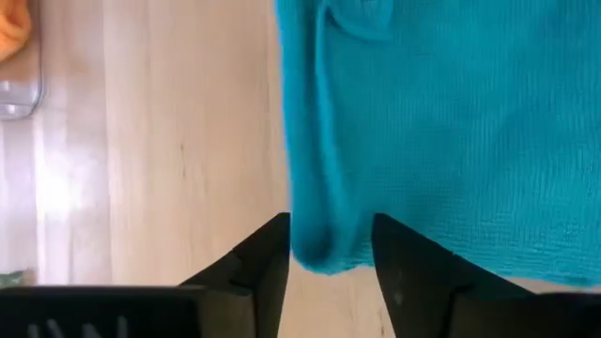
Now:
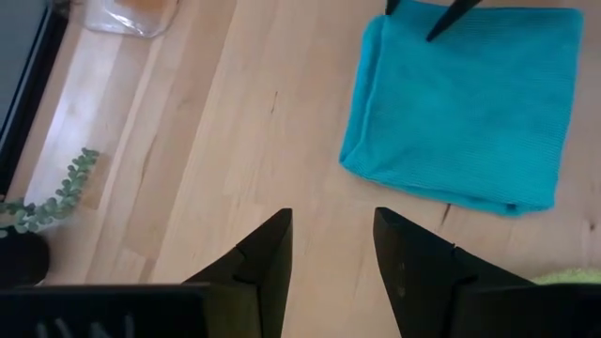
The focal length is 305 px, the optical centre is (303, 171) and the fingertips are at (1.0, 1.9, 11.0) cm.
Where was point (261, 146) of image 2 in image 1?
[186, 224]
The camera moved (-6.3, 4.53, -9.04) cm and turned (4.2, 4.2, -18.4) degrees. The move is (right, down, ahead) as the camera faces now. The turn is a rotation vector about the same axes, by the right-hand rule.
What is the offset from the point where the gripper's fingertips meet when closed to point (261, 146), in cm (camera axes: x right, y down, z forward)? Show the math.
Match in image 1: (186, 224)
Lens distortion: small
Corrected for the turn = (186, 224) rotated by (-4.2, -4.2, 18.4) degrees = (143, 204)
Parallax in x = 143 - 261 = -118 px
Pixels from centre = 143 - 303 = -160 px
Depth = (focal length * move right - pixels from centre * move ahead) / parallax = (305 * (-6.3) - (-160) * (-9.04)) / (-118) = (-1921.5 - 1446.4) / (-118) = -3367.9 / (-118) = 28.5 cm
Right of the camera = (x - centre x) * depth / focal length = (261 - 303) * 28.5 / 305 = -3.9 cm
Down from the camera = (y - centre y) * depth / focal length = (146 - 171) * 28.5 / 305 = -2.3 cm
From the fingertips = (right, down, depth) - fingertips = (-3.9, -2.3, 28.5) - (1.0, 1.9, 11.0) = (-4.9, -4.2, 17.5) cm
If I closed now, would that point be between the fingertips? no
